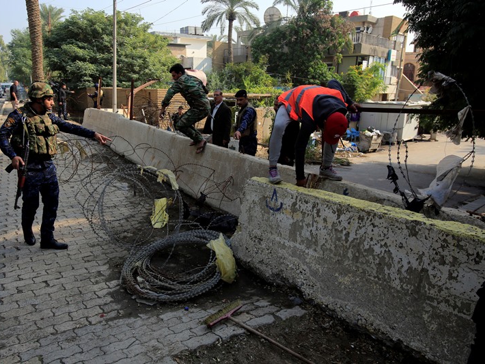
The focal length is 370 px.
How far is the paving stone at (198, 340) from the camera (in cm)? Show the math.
Edges: (184, 345), (218, 336)
Physical size ≈ 29.4 cm
Size in pixels = √((218 − 184)² + (345 − 336)²) = 35 px
Distance from the camera = focal length × physical size / size in pixels = 370 × 29.4 / 35 = 310.8 cm
